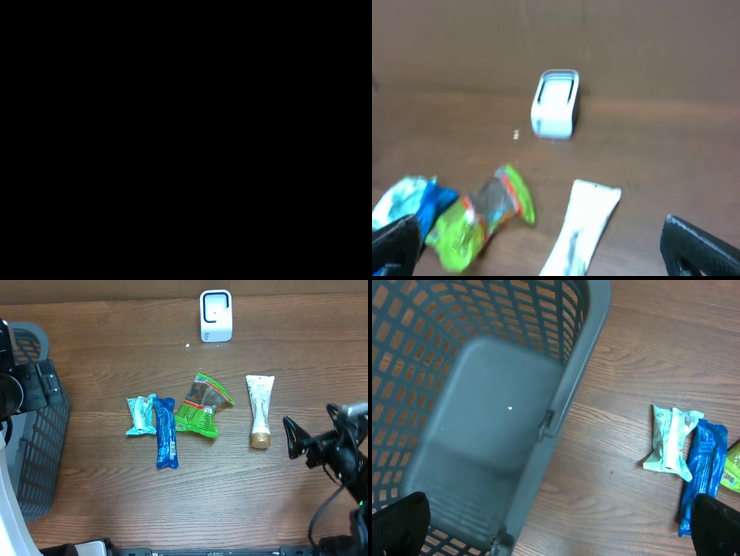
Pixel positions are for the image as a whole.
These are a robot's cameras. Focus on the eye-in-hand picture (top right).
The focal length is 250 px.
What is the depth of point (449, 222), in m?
0.38
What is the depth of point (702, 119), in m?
0.49
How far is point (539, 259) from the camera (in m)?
0.35
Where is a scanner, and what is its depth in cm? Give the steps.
Position in the image: (555, 103)
Opposite edges: (533, 101), (577, 106)
Span in pixels = sqrt((577 - 533)**2 + (106 - 101)**2) = 44 px
Physical span ~ 9.4 cm
Depth = focal length * physical span / span in pixels = 250 * 9.4 / 44 = 53.4 cm
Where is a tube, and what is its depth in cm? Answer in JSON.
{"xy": [583, 218], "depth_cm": 34.5}
